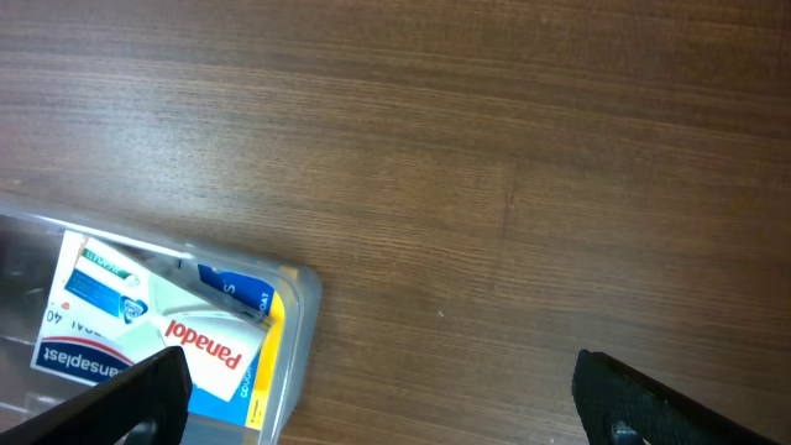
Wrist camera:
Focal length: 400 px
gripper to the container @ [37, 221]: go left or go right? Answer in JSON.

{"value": "left"}

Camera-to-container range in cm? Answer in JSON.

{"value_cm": 31.2}

